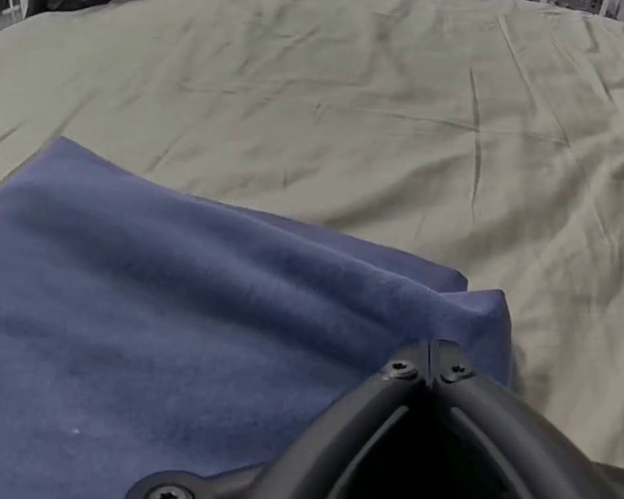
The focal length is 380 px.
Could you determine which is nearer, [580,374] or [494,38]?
[580,374]

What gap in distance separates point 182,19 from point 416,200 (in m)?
0.51

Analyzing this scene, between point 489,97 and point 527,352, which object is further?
point 489,97

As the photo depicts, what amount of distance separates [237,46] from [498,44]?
328 millimetres

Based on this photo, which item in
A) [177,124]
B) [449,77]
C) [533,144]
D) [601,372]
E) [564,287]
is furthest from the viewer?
[449,77]

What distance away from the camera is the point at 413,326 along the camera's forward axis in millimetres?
127

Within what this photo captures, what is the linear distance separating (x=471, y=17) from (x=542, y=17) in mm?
198

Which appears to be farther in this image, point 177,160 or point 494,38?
point 494,38

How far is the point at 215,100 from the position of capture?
0.30m

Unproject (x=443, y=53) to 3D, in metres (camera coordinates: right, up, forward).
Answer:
(0.137, 0.217, 0.362)

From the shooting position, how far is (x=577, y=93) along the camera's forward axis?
29.2 cm

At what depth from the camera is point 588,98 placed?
0.941 feet

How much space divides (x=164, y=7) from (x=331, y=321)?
712mm

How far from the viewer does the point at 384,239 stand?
185mm

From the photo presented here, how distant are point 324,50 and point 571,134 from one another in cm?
26.5

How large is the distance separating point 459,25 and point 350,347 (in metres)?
0.52

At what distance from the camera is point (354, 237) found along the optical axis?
0.17 metres

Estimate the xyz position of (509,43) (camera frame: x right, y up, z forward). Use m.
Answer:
(0.249, 0.272, 0.399)

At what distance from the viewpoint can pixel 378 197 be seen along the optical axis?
8.08 inches

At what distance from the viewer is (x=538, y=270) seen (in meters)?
0.16

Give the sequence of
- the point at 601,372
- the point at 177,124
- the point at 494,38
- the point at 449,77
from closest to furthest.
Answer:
the point at 601,372 → the point at 177,124 → the point at 449,77 → the point at 494,38

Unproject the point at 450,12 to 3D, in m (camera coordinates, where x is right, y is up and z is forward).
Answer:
(0.209, 0.389, 0.508)

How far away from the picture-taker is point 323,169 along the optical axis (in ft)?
0.74
